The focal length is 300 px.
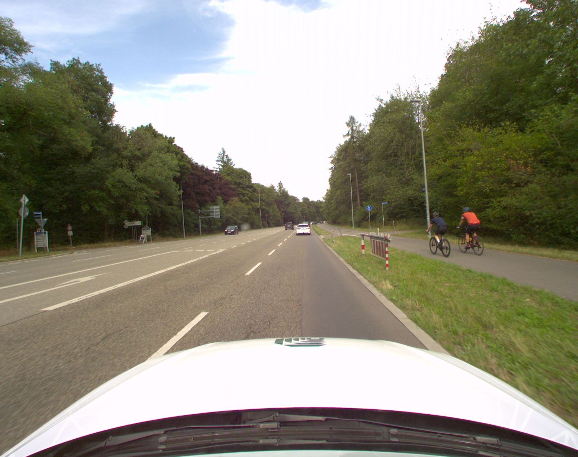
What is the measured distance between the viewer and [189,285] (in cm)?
802

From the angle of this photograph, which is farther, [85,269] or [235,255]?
[235,255]

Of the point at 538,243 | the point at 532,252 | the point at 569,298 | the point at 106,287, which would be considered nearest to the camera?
the point at 569,298

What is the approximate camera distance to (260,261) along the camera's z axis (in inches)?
509

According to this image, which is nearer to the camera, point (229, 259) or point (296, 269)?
point (296, 269)

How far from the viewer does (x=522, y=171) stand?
1167 centimetres

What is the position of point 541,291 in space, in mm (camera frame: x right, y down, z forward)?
(4751, 1174, 5648)

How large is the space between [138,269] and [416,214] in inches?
1391

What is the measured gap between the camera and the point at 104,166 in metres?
32.7

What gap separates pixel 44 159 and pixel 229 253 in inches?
1249

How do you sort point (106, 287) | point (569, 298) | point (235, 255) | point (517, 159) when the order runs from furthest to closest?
point (235, 255), point (517, 159), point (106, 287), point (569, 298)

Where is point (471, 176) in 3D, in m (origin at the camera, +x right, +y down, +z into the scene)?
(9.03, -2.54, 14.80)

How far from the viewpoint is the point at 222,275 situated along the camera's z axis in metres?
9.57

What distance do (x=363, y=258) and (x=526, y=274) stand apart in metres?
5.88

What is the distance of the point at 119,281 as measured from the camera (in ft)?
30.2

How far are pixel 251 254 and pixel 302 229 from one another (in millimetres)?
20720

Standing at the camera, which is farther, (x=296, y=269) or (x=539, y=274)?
(x=296, y=269)

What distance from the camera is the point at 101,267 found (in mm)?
12801

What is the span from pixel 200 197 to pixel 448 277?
55617mm

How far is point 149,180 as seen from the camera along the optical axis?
113 feet

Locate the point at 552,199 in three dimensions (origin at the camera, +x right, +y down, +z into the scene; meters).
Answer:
(9.20, -1.00, 10.43)

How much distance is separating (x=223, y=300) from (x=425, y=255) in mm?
8125

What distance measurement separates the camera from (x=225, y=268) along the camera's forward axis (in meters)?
11.3
